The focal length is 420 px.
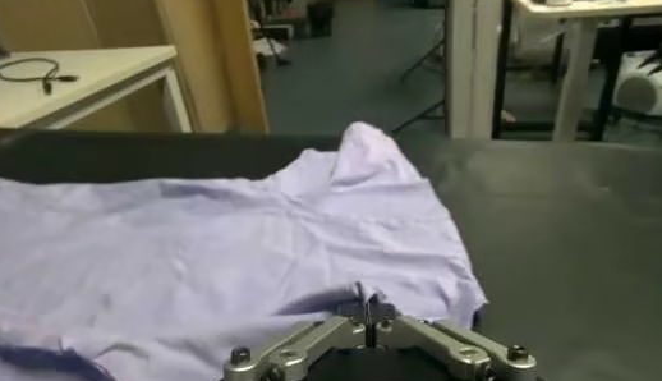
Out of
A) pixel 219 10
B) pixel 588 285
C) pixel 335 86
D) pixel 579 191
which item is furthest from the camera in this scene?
pixel 335 86

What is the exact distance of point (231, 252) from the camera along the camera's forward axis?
35.2 centimetres

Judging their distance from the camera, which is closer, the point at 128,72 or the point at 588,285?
the point at 588,285

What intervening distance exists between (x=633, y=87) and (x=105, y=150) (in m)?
2.479

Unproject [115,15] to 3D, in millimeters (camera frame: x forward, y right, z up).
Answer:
(1960, -967, 782)

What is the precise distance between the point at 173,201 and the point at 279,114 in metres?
2.490

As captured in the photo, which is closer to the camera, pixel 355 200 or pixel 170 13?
pixel 355 200

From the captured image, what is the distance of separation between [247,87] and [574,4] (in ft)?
5.085

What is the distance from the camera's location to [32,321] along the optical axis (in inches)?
11.87

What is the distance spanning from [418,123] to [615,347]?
2275 millimetres

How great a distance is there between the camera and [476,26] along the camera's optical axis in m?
1.058

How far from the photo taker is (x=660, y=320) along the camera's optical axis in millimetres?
262

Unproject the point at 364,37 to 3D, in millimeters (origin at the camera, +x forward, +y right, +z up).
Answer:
(4523, 362, 1609)

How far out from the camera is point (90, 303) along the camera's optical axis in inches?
12.52

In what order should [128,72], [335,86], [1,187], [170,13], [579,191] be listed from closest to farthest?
[579,191] → [1,187] → [128,72] → [170,13] → [335,86]

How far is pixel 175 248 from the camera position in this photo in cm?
36.6

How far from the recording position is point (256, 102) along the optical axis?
86.54 inches

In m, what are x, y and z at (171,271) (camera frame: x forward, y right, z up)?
(0.338, -0.126, -0.065)

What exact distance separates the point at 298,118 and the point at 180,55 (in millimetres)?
940

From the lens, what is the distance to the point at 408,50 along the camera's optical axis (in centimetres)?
388.8

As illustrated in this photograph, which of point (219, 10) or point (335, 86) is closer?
point (219, 10)

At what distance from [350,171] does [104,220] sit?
0.251 metres

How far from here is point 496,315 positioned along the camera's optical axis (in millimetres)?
282
